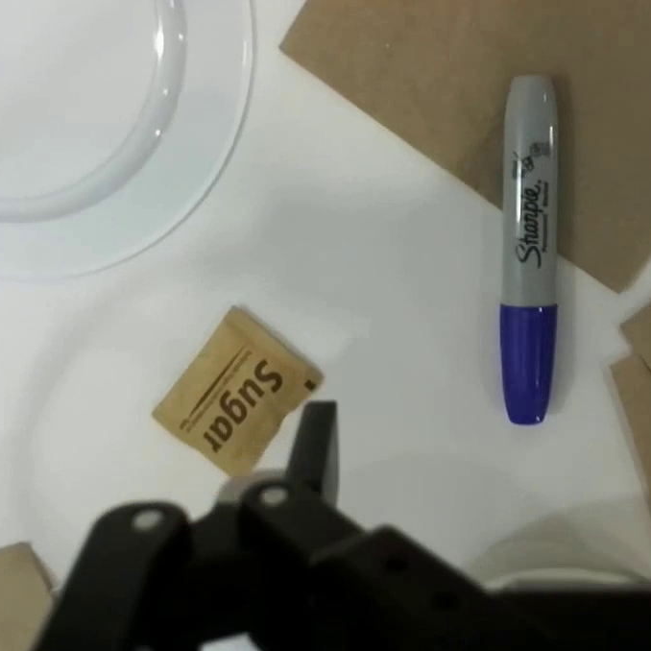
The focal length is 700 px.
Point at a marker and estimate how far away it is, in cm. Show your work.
Position in the image: (528, 239)
Endpoints: (525, 425), (534, 75)
Size in pixels = sqrt((534 - 525)^2 + (425 - 75)^2) = 350 px
True size: about 13.7 cm
Distance = focal length * true size / size in pixels = 700 * 13.7 / 350 = 27.4 cm
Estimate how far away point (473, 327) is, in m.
0.294
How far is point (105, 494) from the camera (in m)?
0.313
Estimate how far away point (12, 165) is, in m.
0.275
